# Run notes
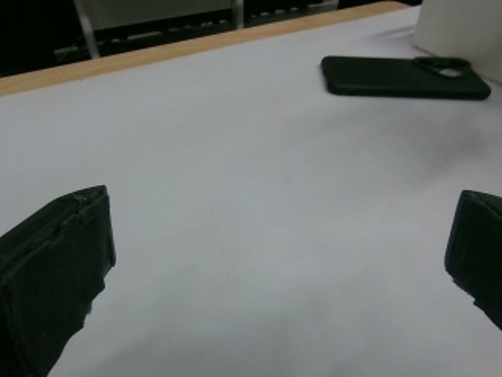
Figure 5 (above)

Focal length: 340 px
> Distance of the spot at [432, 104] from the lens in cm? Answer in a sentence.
I'd say 34 cm.
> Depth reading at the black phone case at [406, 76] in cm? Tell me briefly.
36 cm or so.
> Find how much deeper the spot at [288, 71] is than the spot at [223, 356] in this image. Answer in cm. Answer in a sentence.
The spot at [288, 71] sits 22 cm further back.
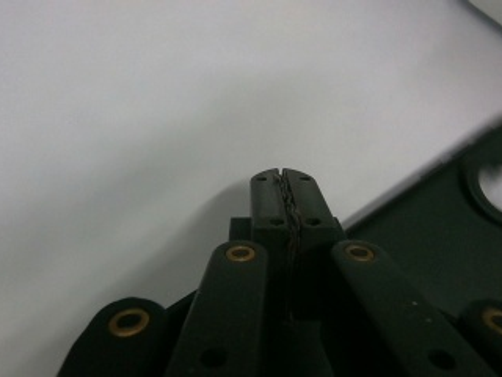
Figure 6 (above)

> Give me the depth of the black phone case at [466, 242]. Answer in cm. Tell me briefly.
About 10 cm.
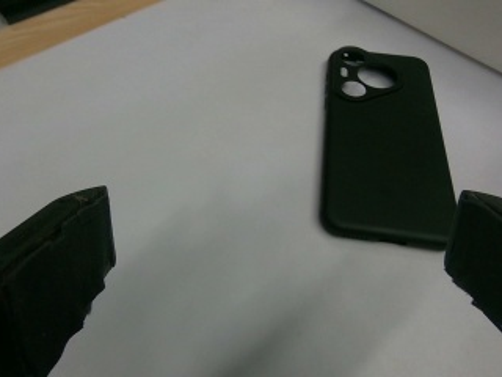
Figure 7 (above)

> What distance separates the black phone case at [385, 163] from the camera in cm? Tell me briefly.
Close to 21 cm.
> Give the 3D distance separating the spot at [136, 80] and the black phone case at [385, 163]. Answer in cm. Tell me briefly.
Around 19 cm.
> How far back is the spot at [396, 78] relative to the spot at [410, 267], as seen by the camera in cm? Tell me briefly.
7 cm, approximately.
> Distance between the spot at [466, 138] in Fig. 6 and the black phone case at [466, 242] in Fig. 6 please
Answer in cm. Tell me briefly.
approx 5 cm
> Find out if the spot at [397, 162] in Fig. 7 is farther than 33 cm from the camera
no
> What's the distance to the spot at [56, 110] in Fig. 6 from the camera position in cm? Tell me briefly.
12 cm, roughly.
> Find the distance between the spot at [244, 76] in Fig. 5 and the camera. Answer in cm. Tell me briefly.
37 cm.
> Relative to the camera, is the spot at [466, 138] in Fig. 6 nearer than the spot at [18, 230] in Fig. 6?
no
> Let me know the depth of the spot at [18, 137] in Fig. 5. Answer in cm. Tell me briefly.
28 cm or so.
